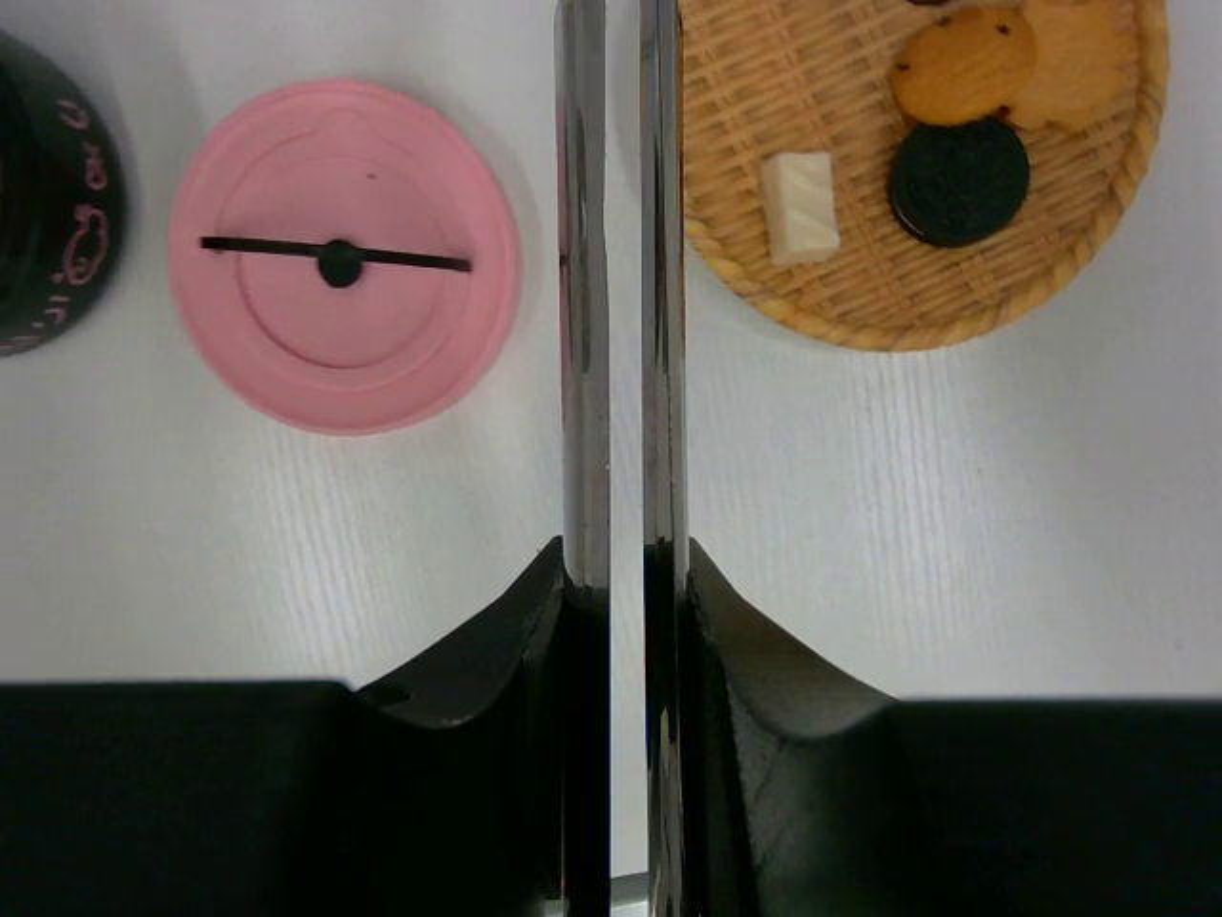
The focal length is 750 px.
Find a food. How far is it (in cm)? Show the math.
Position in the image: (799, 191)
Edges: (795, 154), (806, 262)
Span in pixels = sqrt((806 - 795)^2 + (262 - 154)^2) = 109 px
Physical span: about 3.6 cm
Depth = focal length * physical span / span in pixels = 750 * 3.6 / 109 = 24.8 cm
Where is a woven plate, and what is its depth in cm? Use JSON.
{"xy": [783, 75], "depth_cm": 25.9}
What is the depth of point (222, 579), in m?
0.294
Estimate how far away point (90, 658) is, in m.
0.298
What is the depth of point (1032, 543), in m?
0.294
